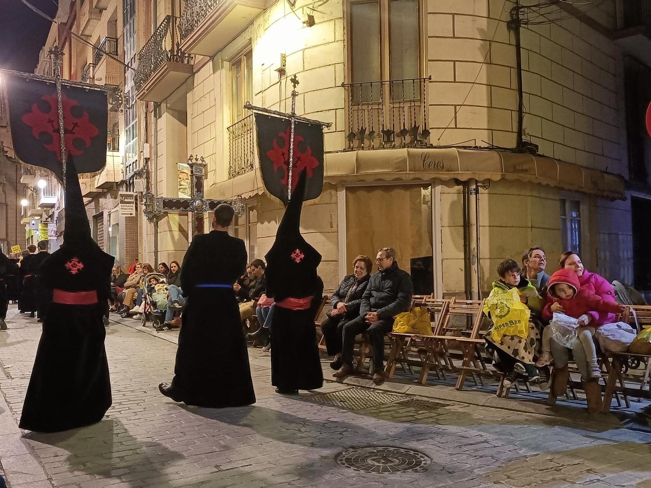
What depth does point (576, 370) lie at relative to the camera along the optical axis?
249 inches

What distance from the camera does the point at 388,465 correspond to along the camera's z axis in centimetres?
445

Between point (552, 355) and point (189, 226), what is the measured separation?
14.5m

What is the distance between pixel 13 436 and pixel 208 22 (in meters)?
11.5

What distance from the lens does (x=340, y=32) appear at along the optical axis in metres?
11.7

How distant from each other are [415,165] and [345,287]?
3123 mm

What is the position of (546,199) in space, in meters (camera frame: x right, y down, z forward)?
(4.31, -0.87, 11.90)

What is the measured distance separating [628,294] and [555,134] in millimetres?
4843

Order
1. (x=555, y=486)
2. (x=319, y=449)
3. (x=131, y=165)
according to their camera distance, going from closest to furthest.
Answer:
1. (x=555, y=486)
2. (x=319, y=449)
3. (x=131, y=165)

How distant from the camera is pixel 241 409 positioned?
6.29 metres

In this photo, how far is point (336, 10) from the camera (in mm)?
11675

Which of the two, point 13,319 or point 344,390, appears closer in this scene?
point 344,390

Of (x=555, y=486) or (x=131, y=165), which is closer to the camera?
(x=555, y=486)

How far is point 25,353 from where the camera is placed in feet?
32.7

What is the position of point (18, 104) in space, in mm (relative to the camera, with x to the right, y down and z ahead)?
(-3004, -1372, 5824)

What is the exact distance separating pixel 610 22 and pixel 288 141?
10040 millimetres

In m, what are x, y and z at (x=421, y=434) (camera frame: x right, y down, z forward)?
(0.83, 1.66, 5.29)

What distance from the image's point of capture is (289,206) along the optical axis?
23.6 ft

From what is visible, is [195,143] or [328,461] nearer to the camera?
[328,461]

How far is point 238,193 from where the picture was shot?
521 inches

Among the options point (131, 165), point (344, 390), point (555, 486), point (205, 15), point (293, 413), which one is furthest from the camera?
point (131, 165)

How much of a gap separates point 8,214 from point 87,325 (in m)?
58.2

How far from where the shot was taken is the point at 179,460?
4602 millimetres
